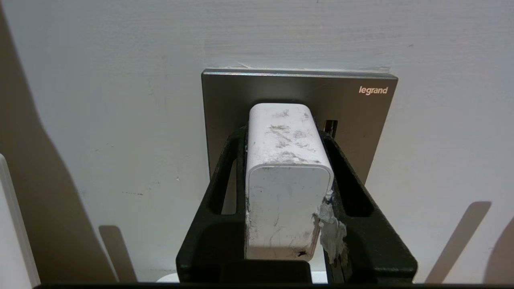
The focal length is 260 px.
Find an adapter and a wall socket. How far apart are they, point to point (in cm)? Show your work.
Adapter: at (287, 168), depth ~ 8.6 cm
Wall socket: at (299, 92), depth ~ 11.7 cm
Offset in the image plane ~ 3.3 cm
Depth offset = 11.7 - 8.6 = 3.1 cm
Distance = sqrt(offset in the image plane**2 + depth offset**2) = sqrt(3.3**2 + 3.1**2) = 4.5 cm
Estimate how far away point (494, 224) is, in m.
0.177
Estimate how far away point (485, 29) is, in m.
0.111
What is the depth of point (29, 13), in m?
0.106
